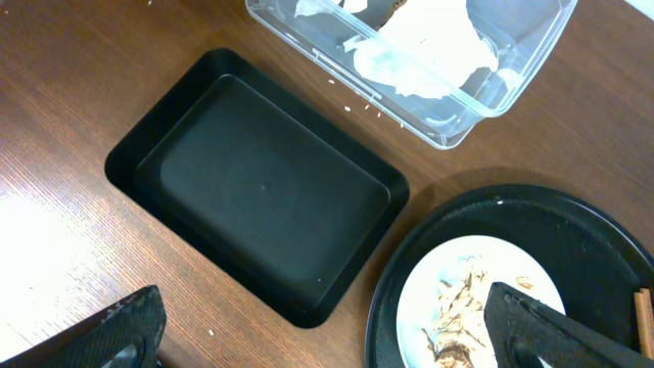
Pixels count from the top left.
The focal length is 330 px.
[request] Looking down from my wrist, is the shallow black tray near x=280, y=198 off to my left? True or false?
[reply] True
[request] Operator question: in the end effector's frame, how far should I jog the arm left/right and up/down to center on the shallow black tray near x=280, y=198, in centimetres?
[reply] Left: 5.3 cm, down: 10.7 cm
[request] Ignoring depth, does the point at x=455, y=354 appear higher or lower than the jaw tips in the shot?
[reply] Lower
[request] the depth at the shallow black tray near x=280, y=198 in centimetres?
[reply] Around 37.4 cm
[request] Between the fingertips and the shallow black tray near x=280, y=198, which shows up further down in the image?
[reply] The fingertips
